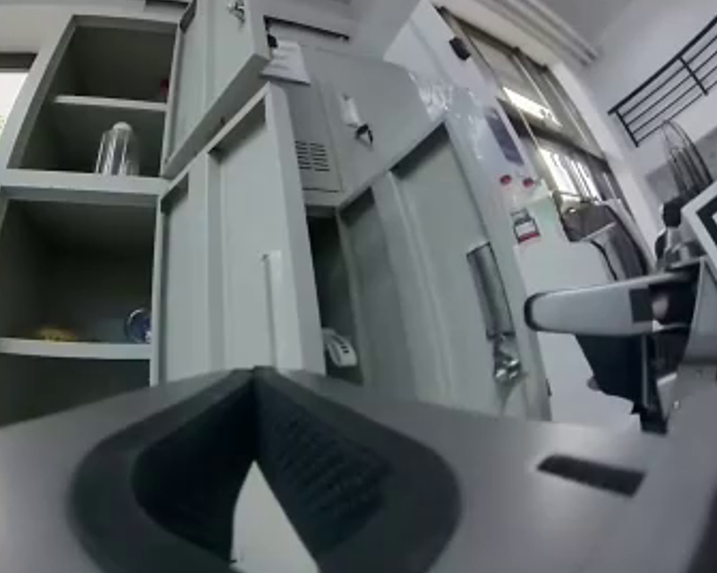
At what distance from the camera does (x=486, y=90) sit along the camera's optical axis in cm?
213.5

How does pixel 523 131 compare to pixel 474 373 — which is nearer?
pixel 474 373

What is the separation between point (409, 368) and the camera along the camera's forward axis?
0.444 meters

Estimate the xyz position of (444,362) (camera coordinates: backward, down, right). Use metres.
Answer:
(-0.411, 0.091, 0.104)

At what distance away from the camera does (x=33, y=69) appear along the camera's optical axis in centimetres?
27.9

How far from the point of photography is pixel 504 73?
11.750 feet

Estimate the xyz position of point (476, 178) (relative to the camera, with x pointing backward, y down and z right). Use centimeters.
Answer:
(-37.9, -12.1, 14.3)

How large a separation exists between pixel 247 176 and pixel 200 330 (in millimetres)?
157

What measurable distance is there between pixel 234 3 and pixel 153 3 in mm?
1340

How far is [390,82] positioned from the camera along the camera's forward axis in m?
0.751

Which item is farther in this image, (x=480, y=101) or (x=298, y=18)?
(x=480, y=101)

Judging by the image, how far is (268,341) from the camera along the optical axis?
9.38 inches

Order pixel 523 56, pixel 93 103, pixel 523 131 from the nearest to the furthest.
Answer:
pixel 93 103 → pixel 523 131 → pixel 523 56

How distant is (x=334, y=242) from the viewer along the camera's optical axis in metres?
0.550

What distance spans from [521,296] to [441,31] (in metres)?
2.816

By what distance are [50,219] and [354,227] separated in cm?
52.4

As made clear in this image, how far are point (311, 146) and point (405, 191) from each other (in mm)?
212

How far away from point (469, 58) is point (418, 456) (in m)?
2.960

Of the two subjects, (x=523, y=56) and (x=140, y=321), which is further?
(x=523, y=56)

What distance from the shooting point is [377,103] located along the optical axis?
69.2 cm

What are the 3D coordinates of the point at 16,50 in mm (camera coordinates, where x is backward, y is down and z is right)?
(-686, -1108, -1582)

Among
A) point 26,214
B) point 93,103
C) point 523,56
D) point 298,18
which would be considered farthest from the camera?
point 523,56

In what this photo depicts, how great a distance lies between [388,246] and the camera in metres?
0.471
